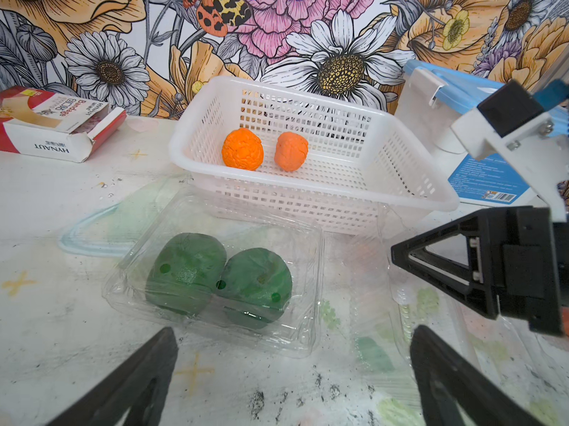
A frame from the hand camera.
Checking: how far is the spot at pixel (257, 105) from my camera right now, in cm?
43.8 centimeters
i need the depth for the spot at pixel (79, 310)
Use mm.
230 millimeters
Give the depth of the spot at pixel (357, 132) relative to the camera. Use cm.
46.2 centimeters
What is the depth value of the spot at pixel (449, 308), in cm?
29.5 centimeters
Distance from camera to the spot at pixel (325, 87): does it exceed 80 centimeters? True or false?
false
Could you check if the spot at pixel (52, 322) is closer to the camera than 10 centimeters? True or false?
false
